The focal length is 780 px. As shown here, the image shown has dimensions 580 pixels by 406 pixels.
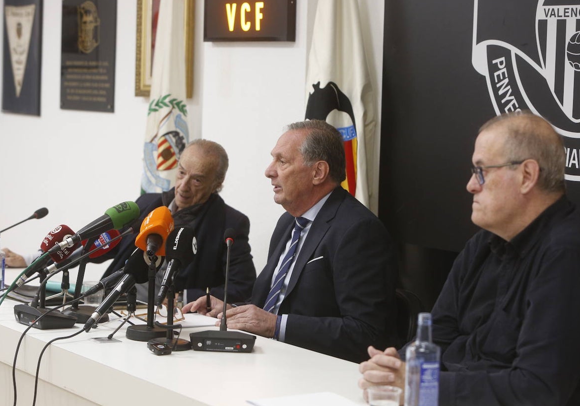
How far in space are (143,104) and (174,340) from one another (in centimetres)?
302

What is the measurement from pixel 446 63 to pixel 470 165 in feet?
1.59

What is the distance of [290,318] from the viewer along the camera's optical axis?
2.70 metres

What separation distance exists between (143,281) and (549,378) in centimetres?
132

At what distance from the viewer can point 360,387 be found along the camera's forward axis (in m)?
1.91

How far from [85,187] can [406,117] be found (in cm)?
291

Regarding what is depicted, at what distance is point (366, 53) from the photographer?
3805 mm

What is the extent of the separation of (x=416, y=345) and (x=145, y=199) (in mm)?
2685

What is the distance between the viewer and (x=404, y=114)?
3.67 meters

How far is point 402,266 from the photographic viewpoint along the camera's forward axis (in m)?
3.80

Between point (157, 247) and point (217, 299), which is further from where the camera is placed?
point (217, 299)

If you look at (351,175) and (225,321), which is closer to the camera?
(225,321)

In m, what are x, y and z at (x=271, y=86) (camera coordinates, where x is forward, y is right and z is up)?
(4.04, -0.10, 0.60)

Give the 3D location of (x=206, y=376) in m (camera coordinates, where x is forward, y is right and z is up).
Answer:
(2.05, -0.22, -0.46)

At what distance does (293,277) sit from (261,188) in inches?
50.2

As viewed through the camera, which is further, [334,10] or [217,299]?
[334,10]

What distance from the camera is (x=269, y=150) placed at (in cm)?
407

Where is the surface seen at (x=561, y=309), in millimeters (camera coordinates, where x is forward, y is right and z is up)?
(1853, 645, -254)

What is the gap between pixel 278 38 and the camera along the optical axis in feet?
12.9

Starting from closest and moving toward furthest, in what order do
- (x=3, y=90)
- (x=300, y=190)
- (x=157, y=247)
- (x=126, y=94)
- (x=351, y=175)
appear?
1. (x=157, y=247)
2. (x=300, y=190)
3. (x=351, y=175)
4. (x=126, y=94)
5. (x=3, y=90)

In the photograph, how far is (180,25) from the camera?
4.56m

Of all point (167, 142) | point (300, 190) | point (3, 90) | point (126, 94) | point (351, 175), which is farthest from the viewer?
point (3, 90)

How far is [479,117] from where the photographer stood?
11.1 feet
